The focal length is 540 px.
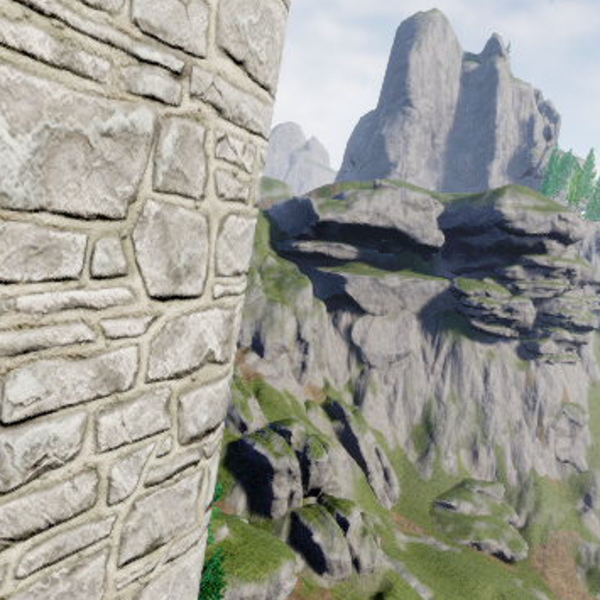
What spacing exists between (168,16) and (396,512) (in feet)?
226

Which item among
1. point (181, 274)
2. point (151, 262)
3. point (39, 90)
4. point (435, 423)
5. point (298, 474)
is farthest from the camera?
point (435, 423)

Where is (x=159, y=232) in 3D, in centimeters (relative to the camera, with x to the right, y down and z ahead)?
(-98, -51, 412)

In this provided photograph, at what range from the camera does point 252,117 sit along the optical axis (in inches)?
183

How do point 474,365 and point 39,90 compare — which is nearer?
point 39,90

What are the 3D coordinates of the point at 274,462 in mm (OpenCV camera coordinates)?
(-1469, 11865, 42812)

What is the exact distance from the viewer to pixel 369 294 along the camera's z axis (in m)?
77.3

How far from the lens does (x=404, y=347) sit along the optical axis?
252 feet

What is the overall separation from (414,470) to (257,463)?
33.9 meters

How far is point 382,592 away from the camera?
4007cm

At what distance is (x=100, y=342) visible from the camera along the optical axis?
394 centimetres

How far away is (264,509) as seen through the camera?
141 ft

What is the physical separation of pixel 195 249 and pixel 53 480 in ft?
5.89

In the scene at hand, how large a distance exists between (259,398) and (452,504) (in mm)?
27341

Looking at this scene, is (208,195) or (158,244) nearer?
(158,244)

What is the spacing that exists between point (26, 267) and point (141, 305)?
0.91 metres

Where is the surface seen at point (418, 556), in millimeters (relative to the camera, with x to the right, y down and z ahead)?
(12740, 26362, 58097)

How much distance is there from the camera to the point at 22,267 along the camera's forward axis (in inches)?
132

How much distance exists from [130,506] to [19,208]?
2.46 m

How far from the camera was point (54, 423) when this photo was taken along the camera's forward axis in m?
3.81

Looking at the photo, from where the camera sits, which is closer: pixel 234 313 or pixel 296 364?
pixel 234 313

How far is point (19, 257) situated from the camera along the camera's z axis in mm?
3321

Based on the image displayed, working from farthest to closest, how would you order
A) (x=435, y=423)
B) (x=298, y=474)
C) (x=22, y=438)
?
(x=435, y=423)
(x=298, y=474)
(x=22, y=438)
